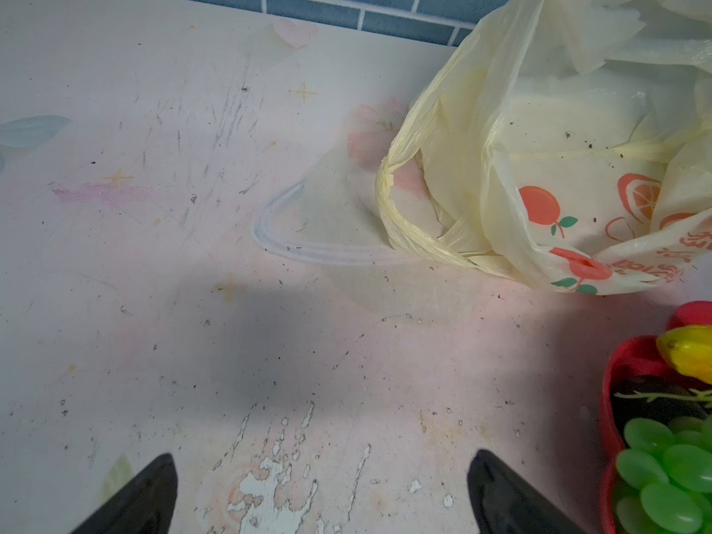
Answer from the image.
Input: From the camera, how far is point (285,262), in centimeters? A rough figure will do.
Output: 24 cm
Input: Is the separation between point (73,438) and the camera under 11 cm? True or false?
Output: false
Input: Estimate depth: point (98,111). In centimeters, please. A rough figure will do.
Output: 26 cm
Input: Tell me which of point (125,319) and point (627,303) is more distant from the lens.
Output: point (627,303)
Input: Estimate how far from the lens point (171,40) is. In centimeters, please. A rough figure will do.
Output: 31 cm
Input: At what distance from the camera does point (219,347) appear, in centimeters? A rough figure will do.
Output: 20 cm
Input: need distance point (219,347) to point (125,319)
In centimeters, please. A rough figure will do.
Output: 7 cm
